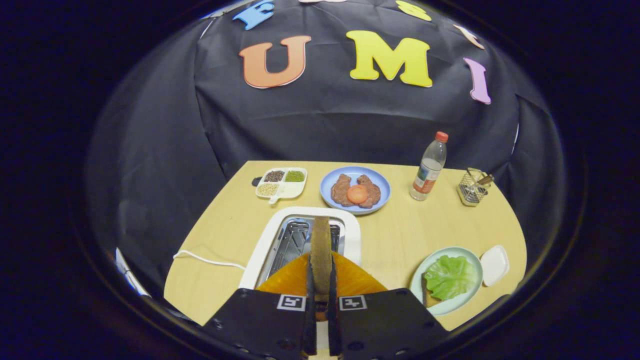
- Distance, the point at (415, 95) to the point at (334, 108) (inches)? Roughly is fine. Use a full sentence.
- Measured in 3D, the distance from the point at (415, 95) to the point at (334, 108) is 14 in.
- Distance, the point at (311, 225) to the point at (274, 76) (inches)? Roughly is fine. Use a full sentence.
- Measured in 3D, the distance from the point at (311, 225) to the point at (274, 76) is 27 in.
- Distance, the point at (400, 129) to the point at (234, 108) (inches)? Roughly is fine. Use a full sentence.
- Measured in 3D, the distance from the point at (400, 129) to the point at (234, 108) is 30 in.
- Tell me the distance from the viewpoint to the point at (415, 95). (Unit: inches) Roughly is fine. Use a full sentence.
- Looking through the camera, the point at (415, 95) is about 19 in away.
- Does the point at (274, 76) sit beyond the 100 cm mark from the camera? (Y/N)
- N.
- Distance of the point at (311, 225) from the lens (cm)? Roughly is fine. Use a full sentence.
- Relative to the camera, the point at (311, 225) sits at a depth of 20 cm.
